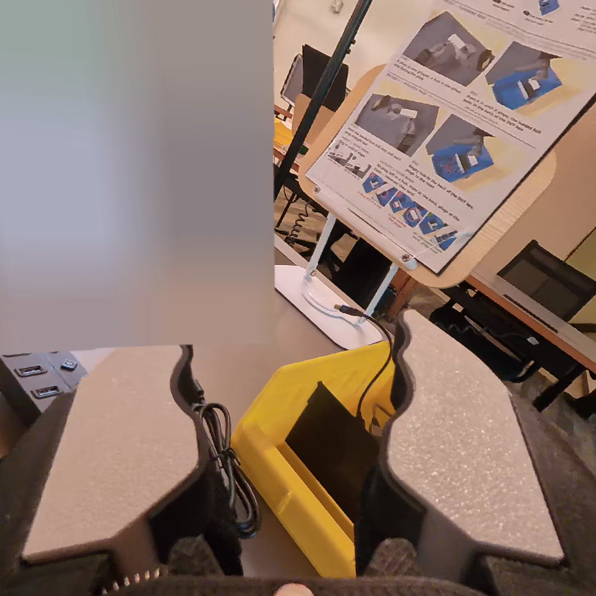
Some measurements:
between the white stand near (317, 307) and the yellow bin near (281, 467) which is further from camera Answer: The white stand sits farther back.
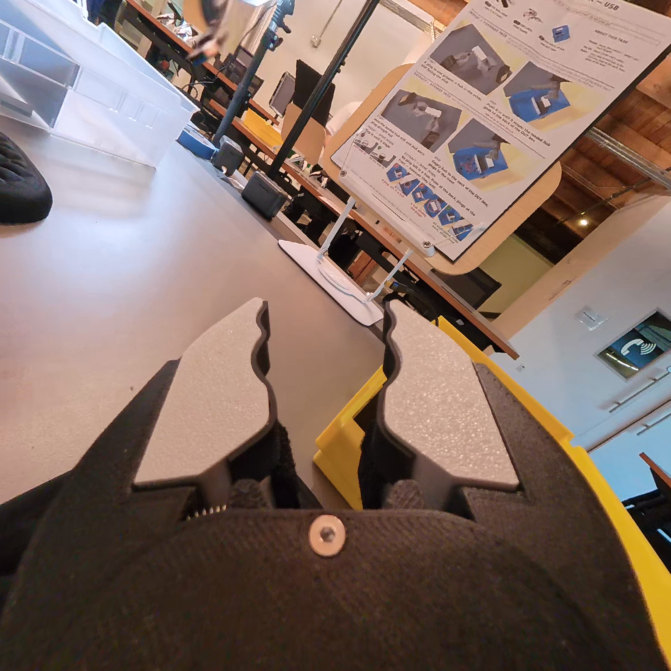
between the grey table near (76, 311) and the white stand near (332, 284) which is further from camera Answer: The white stand sits farther back.
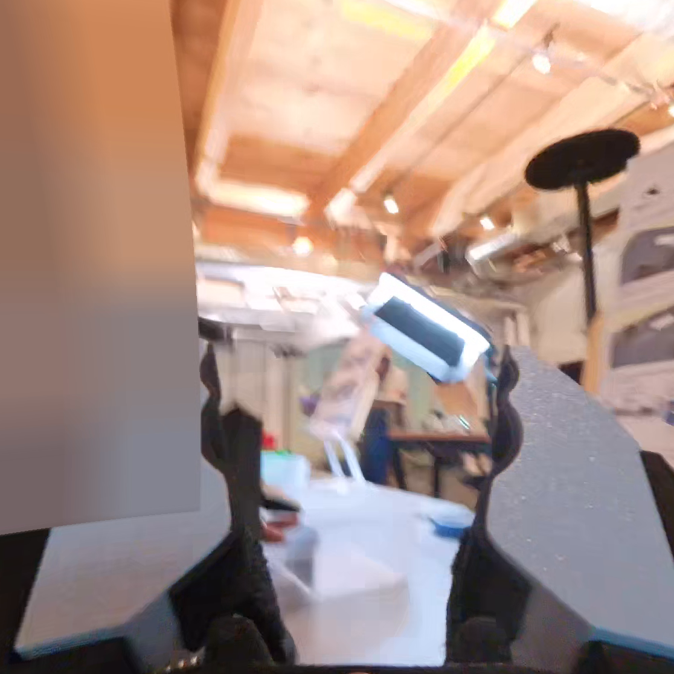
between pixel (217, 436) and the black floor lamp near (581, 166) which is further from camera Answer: The black floor lamp near (581, 166) sits farther back.
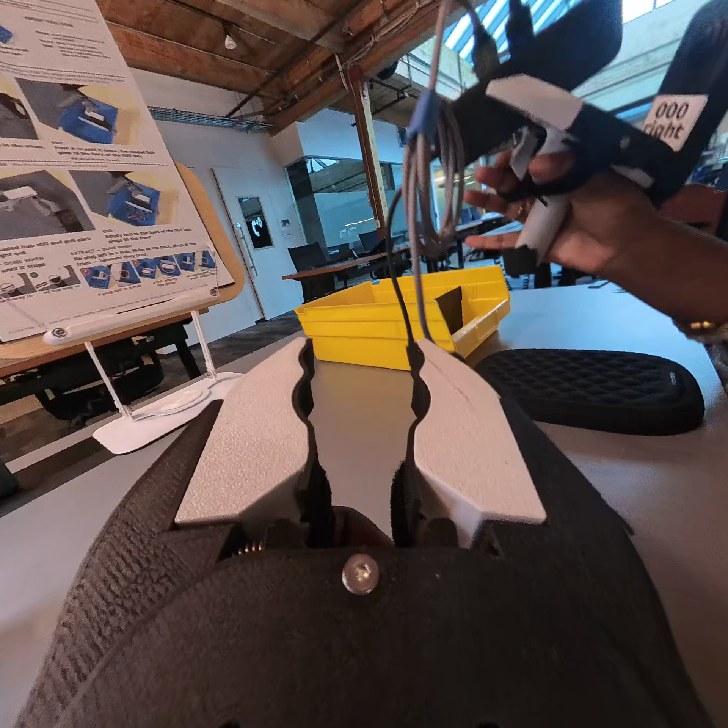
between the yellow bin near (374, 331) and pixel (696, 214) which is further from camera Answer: Pixel (696, 214) sits farther back.
